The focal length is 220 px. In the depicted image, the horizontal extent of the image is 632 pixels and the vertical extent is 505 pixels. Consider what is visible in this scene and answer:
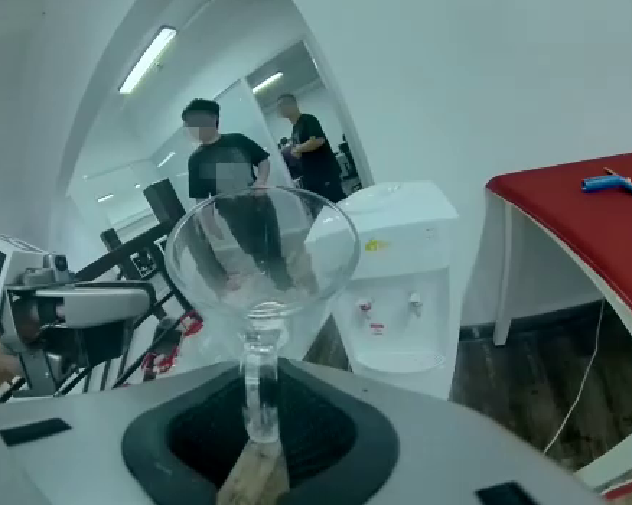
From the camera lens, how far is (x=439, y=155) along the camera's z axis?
26.44 inches

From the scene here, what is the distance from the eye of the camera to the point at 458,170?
67.6 cm

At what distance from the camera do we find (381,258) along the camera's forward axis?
423mm

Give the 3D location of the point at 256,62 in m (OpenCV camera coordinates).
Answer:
(-0.623, -2.402, 2.152)

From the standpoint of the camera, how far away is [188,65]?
2.12m

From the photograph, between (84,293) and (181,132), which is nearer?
(84,293)

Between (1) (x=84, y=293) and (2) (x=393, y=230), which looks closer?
(1) (x=84, y=293)

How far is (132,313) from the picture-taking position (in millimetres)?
138

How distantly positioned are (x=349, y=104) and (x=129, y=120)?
4139mm

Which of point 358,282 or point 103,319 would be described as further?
point 358,282

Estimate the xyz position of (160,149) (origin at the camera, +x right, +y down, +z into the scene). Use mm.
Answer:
(-2579, -1827, 2904)

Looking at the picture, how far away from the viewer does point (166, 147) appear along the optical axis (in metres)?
2.88

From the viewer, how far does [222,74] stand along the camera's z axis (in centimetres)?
223.9

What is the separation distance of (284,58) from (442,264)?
313.0cm

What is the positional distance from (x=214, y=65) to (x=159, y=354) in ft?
11.06

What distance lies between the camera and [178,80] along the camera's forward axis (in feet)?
7.36

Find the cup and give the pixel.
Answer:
(261,256)

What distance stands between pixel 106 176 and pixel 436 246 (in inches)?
169.13
